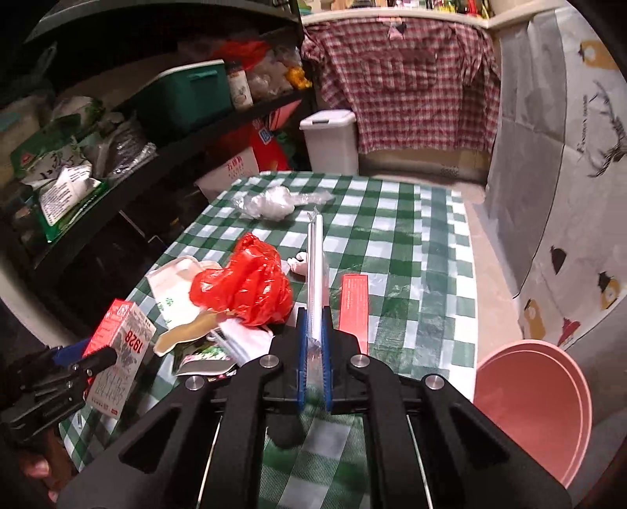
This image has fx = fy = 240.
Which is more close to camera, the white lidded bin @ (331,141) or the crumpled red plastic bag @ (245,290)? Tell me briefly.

The crumpled red plastic bag is closer.

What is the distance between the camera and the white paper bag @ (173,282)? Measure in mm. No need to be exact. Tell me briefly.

Somewhere near 252 millimeters.

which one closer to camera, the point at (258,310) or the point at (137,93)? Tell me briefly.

The point at (258,310), by the look of it.

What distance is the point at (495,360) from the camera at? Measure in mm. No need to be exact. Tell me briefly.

Around 204 millimeters.

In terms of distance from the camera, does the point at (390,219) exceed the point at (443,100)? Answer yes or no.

No

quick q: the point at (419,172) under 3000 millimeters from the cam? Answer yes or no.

Yes

